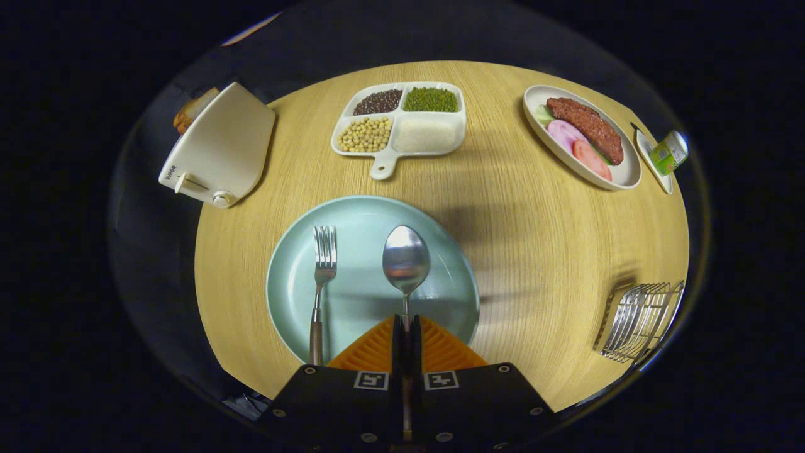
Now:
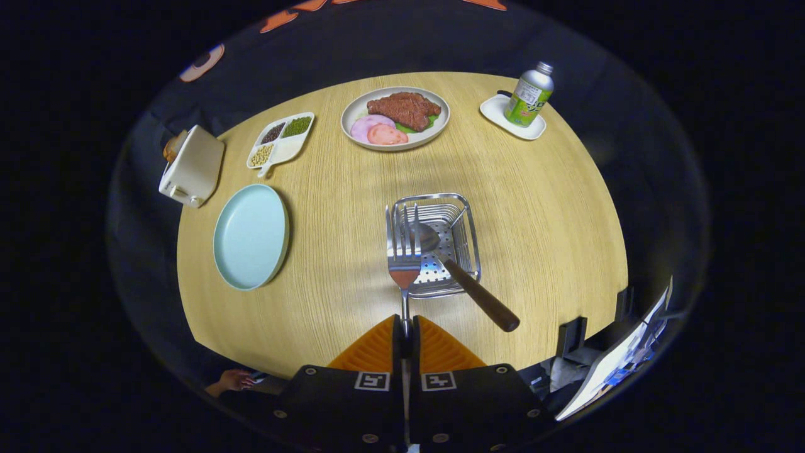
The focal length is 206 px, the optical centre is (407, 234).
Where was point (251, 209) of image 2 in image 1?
[358, 243]
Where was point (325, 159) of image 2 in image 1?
[512, 172]
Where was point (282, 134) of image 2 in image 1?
[403, 106]
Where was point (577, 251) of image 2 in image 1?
out of view
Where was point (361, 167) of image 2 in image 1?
[570, 202]
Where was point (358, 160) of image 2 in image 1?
[564, 188]
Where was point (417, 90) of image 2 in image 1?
[585, 102]
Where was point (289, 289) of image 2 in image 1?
hidden
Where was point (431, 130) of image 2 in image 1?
[622, 168]
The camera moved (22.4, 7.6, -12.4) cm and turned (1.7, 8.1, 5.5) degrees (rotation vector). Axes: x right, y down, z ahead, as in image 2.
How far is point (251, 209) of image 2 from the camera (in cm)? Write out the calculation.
Match in image 1: (358, 243)
Lens distortion: too large to triangulate
Estimated depth ≈ 30.7 cm
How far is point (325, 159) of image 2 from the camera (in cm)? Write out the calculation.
Match in image 1: (512, 172)
Lens distortion: too large to triangulate
Estimated depth ≈ 32.9 cm
